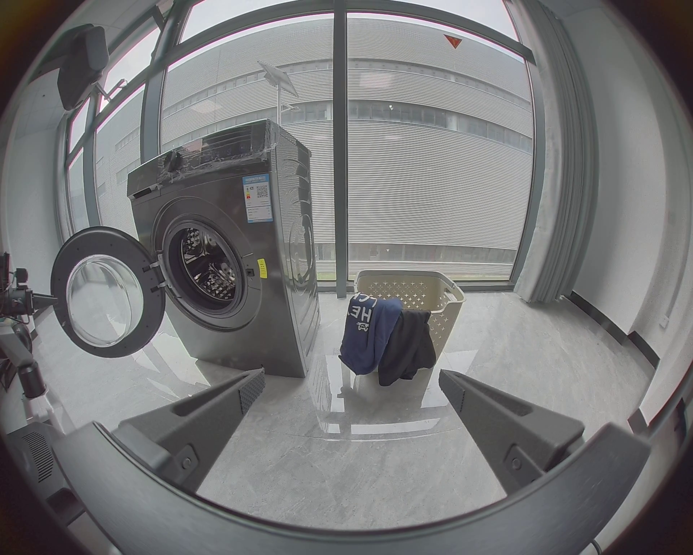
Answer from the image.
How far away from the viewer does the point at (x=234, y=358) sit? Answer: 647mm
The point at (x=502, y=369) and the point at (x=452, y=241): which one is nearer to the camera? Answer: the point at (x=502, y=369)
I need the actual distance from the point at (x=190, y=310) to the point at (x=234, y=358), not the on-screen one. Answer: 252mm
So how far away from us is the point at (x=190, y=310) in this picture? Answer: 566mm
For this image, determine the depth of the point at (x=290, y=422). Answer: 515mm
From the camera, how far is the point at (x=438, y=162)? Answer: 997mm
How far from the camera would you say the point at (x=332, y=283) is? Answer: 1329mm
